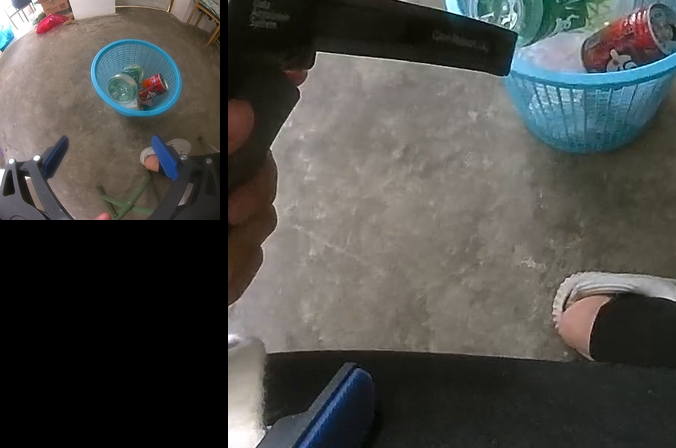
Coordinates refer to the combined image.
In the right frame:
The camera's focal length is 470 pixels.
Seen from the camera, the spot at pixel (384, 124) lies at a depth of 609 mm.
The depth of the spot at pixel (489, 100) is 581 mm.
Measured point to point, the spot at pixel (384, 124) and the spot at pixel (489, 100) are 143 mm apart.
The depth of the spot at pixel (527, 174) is 540 mm.
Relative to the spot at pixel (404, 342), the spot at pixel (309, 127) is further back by 118 mm.
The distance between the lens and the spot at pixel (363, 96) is 632 mm.
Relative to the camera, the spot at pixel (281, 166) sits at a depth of 635 mm.
